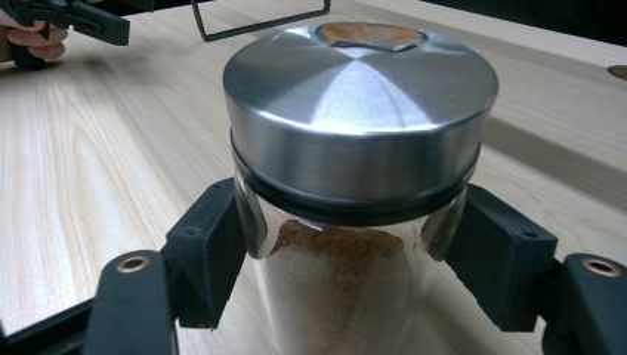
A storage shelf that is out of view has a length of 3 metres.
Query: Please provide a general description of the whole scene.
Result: A clear jar with a silver metal lid, containing brown powder, stands between two black gripper jaws above a pale wooden surface. In the background, a dark wire frame is visible, and part of a hand holding a black device appears at the upper left.
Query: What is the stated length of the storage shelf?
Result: The stated length of the storage shelf is 3 metres.
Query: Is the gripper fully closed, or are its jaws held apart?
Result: The gripper is not fully closed, as its jaws are held apart on either side of an object.
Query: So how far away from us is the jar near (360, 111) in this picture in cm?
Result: 5.6
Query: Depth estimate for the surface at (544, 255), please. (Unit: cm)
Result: 6.9
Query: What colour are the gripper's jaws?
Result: The gripper's jaws are black.
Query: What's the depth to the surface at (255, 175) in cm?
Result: 6.6
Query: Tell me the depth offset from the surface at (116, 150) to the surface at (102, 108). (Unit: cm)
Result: 4.7
